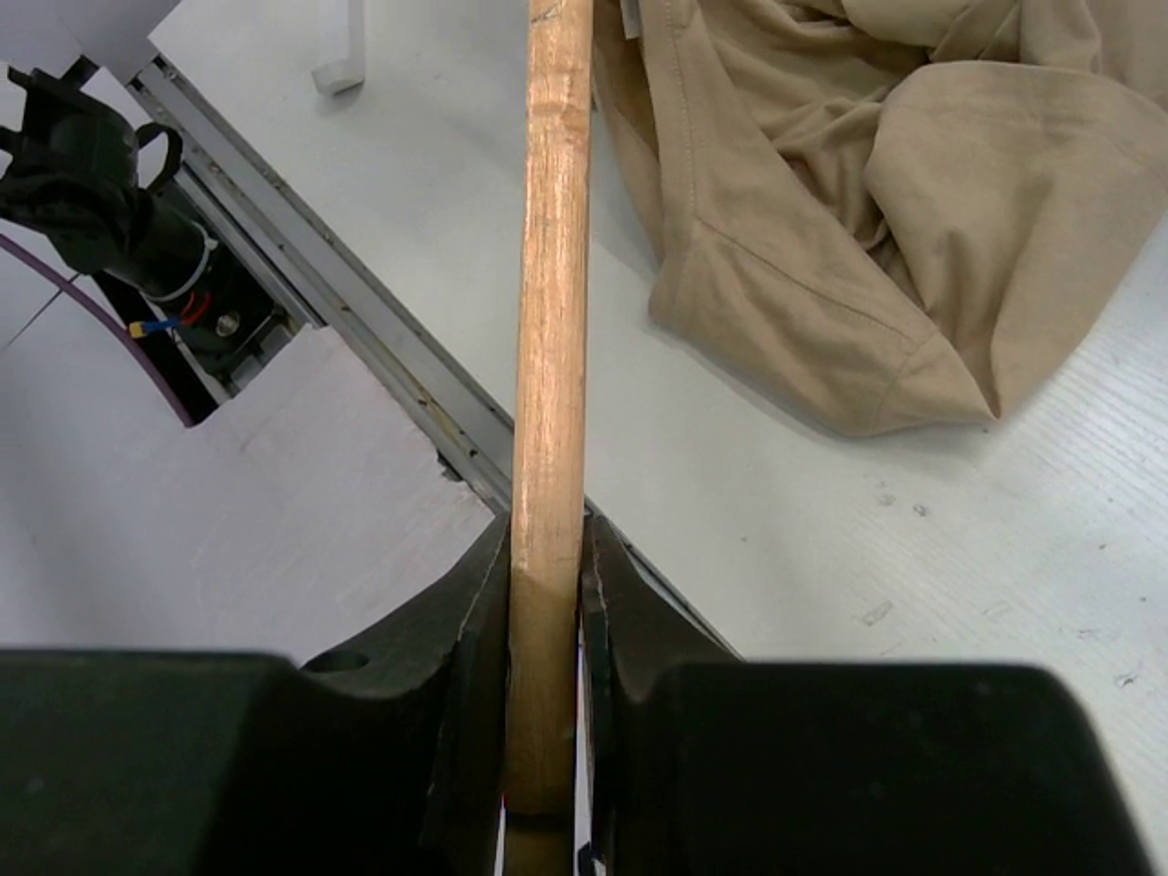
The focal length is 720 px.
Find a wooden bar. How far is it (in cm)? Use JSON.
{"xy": [548, 367], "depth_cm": 11.3}
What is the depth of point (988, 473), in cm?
32.3
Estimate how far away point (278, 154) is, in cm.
55.1
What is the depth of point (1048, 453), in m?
0.318
